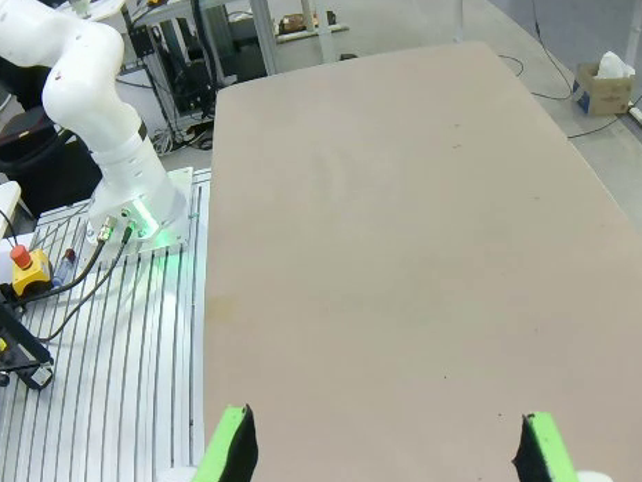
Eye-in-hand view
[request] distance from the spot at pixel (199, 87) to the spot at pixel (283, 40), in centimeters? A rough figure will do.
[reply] The distance is about 91 cm.
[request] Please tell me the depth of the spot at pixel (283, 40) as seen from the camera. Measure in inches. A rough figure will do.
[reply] The depth is 130 in.
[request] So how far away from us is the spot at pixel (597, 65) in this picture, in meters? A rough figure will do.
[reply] 2.17 m from the camera.
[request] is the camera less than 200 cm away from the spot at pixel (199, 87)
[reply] Nope.
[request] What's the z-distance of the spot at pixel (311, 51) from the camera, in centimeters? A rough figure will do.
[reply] The camera is 310 cm from the spot at pixel (311, 51).
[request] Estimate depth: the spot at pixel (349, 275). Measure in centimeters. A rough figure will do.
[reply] The spot at pixel (349, 275) sits about 64 cm away.
